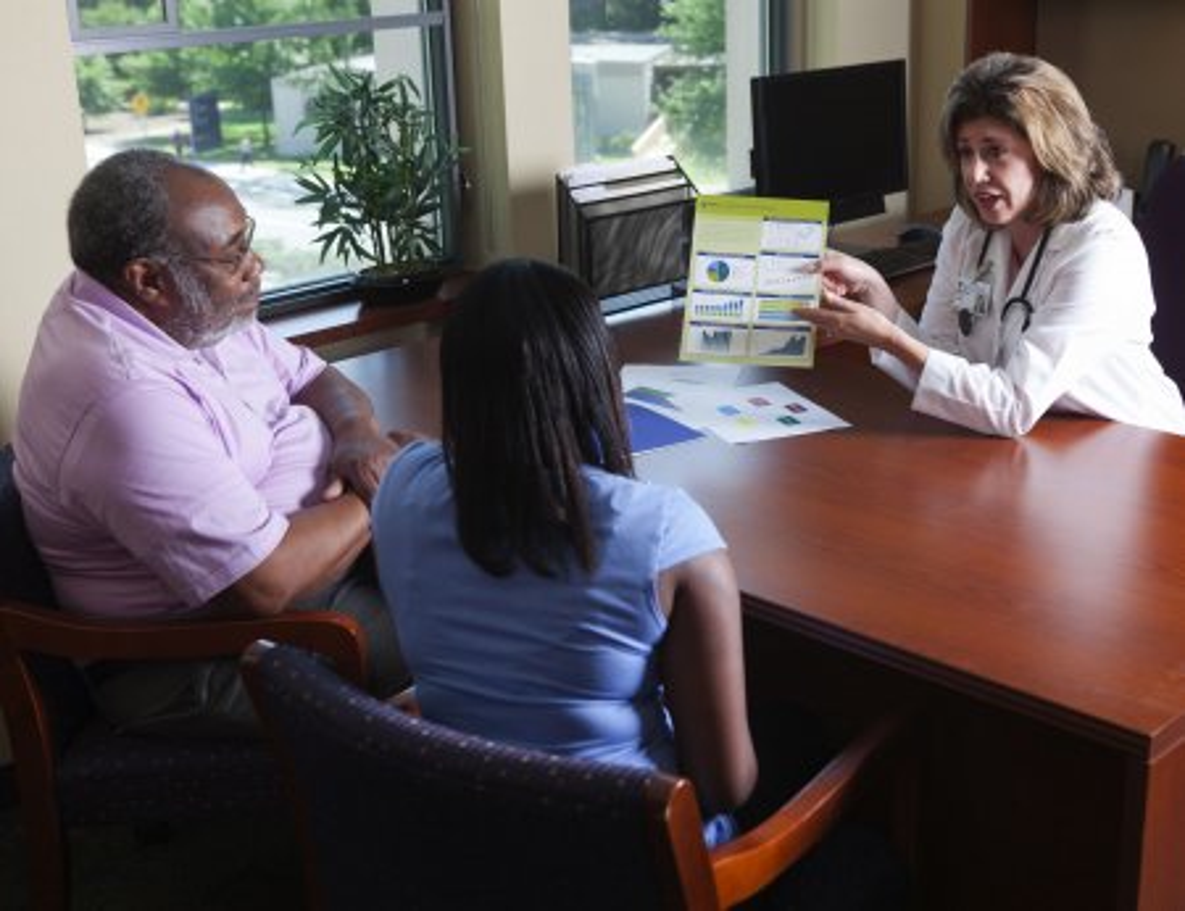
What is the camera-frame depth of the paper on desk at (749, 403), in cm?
243.9
